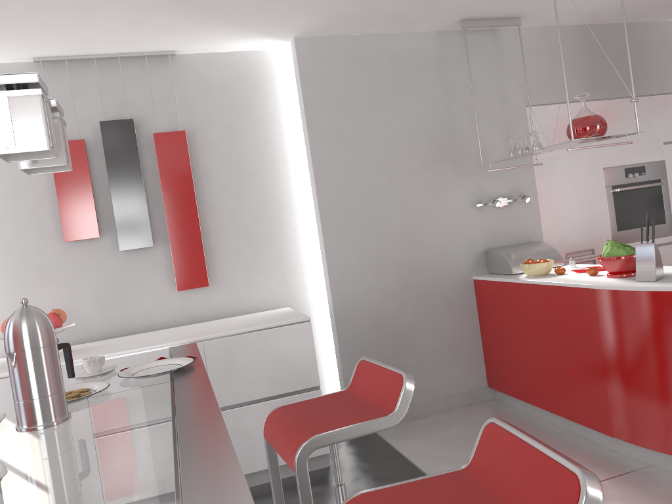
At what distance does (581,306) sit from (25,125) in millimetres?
2737

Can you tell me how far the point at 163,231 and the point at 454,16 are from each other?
2.33 meters

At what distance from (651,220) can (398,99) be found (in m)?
2.26

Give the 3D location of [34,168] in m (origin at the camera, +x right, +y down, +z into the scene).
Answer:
(-0.73, -0.20, 1.42)

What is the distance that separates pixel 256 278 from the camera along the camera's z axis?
387 centimetres

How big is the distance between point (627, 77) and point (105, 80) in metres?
3.78

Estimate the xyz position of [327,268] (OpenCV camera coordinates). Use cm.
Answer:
(-5, 11, 379)

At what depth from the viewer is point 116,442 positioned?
1.09 meters

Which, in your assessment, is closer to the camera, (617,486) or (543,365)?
(617,486)

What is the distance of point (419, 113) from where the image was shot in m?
3.98

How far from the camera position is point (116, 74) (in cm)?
363

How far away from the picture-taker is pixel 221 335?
3130mm

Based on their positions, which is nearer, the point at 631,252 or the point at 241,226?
the point at 631,252

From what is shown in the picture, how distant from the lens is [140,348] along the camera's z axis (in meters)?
3.01

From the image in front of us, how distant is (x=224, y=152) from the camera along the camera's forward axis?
3815 millimetres

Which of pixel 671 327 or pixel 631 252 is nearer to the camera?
pixel 671 327

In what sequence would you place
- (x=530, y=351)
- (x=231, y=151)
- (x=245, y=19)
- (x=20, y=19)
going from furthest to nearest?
(x=231, y=151)
(x=530, y=351)
(x=245, y=19)
(x=20, y=19)

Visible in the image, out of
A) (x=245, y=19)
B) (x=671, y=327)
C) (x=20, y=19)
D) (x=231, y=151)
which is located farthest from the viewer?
(x=231, y=151)

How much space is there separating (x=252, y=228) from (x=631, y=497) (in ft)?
8.46

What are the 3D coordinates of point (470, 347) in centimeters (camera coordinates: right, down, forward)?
(94, 67, 408)

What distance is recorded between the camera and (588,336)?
9.93ft

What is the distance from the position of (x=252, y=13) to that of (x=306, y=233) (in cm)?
143

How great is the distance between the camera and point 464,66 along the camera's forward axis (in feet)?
13.4
